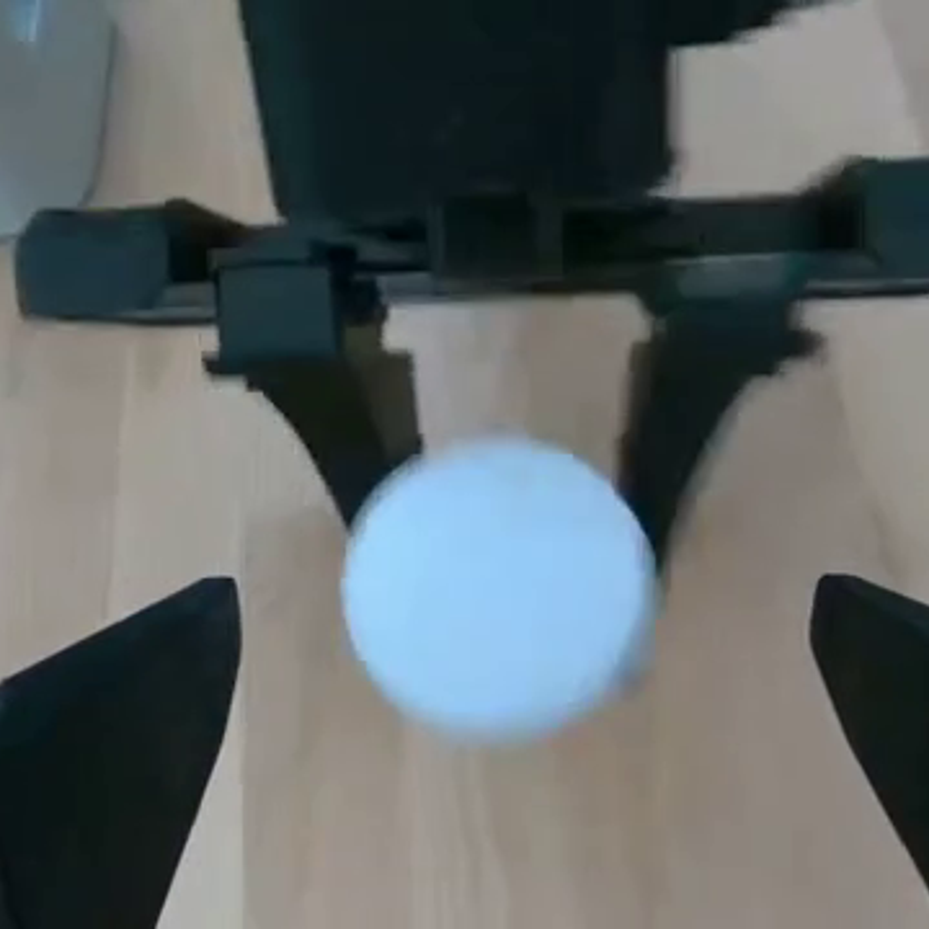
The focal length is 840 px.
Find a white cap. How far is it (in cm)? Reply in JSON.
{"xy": [496, 584], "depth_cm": 12.2}
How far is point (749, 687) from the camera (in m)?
0.226
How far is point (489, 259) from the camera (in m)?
0.149
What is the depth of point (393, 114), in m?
0.092
